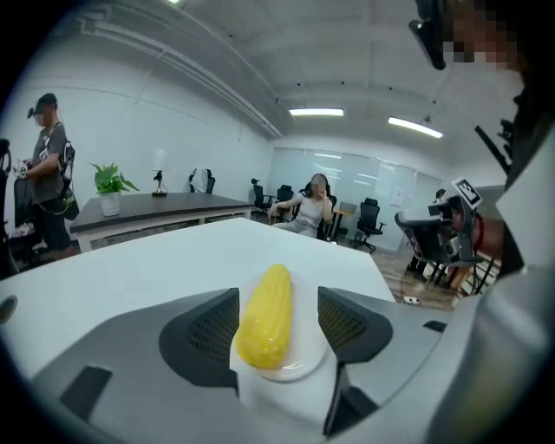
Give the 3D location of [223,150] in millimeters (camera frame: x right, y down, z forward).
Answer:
(-1358, -1758, 2781)

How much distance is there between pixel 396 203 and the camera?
280.8 centimetres

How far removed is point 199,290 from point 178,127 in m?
2.98

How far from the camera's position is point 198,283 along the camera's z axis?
196 millimetres

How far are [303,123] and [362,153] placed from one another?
6.789 feet

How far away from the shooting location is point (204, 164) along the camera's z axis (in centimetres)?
247.0

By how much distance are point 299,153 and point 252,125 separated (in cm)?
166.5

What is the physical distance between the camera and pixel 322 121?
10.924ft

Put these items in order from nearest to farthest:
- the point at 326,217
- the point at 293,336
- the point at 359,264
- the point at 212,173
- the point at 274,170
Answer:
the point at 293,336
the point at 359,264
the point at 326,217
the point at 212,173
the point at 274,170

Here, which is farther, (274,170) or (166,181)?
(274,170)

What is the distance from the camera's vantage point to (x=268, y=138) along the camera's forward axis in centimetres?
405.0

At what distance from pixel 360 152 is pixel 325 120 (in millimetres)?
1458

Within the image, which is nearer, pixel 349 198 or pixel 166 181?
pixel 166 181

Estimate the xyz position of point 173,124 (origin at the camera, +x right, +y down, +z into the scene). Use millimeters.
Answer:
(-1896, -1777, 1631)

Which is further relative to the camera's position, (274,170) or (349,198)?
(274,170)

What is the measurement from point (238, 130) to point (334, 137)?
105.98 inches

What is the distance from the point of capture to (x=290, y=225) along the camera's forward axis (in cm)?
149.5

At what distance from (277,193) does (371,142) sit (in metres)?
3.13

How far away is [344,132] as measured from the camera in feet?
10.23

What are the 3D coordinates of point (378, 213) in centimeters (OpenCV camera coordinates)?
(267.4, -25.9, 306.3)

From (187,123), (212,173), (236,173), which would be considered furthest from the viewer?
(236,173)

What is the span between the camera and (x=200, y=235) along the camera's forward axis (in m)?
0.38

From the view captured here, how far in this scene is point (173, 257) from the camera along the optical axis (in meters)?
0.24
